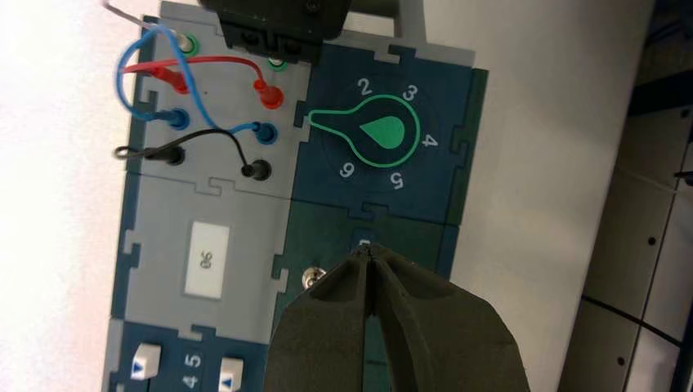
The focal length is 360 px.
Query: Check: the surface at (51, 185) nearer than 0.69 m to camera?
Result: Yes
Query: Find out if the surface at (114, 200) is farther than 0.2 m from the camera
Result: Yes
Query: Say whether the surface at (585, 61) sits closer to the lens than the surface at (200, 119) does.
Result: No
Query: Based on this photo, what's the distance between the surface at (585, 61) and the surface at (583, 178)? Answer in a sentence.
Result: It's about 0.101 m.
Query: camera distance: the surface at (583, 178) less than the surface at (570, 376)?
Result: Yes
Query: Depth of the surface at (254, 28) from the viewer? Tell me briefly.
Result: 0.120 m or so.
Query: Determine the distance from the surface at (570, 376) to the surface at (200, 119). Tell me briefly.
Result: About 0.512 m apart.
